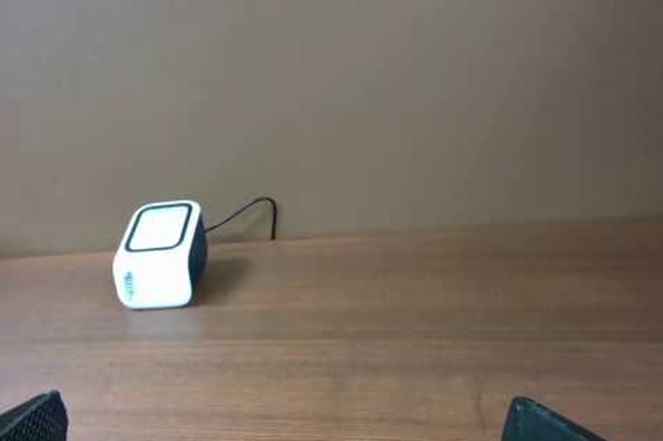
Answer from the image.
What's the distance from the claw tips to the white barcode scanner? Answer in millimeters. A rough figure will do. 431mm.
